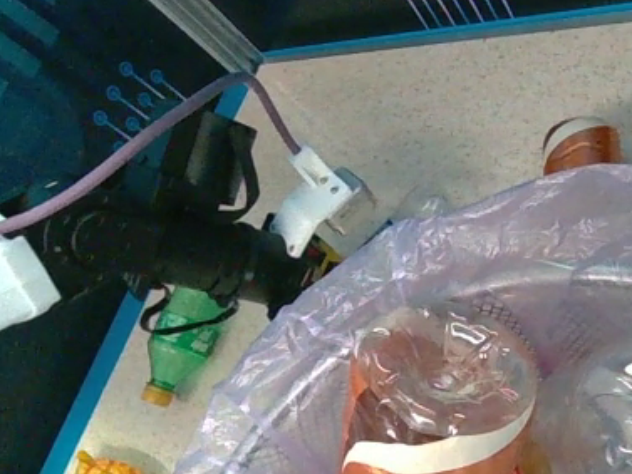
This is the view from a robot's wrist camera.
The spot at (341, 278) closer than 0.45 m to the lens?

yes

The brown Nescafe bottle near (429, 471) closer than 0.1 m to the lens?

no

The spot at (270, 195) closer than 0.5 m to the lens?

no

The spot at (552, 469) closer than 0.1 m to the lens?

no

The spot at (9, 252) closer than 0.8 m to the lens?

yes

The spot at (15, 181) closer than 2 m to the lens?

yes

